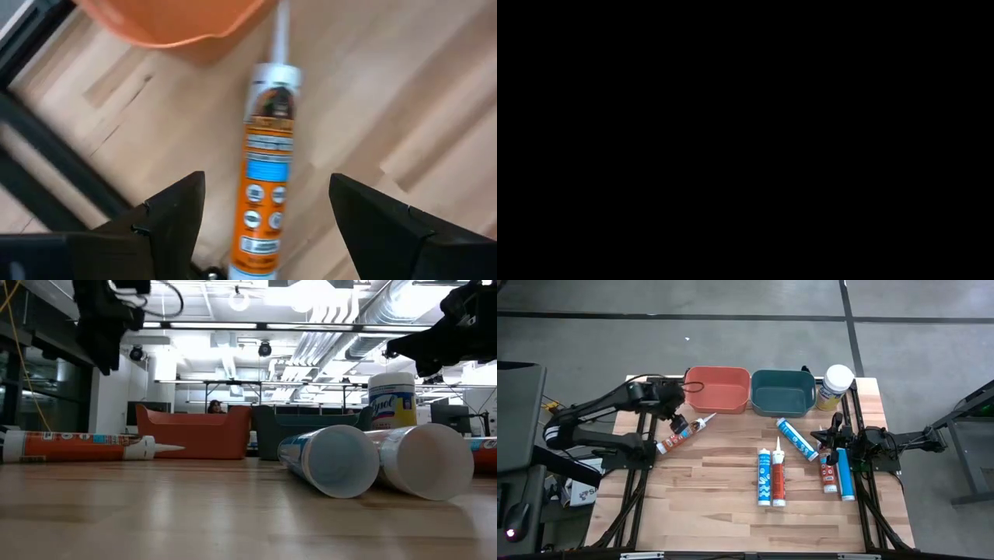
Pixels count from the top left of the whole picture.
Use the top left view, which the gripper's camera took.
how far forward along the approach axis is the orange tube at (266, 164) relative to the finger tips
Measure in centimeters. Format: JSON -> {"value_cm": 11.1}
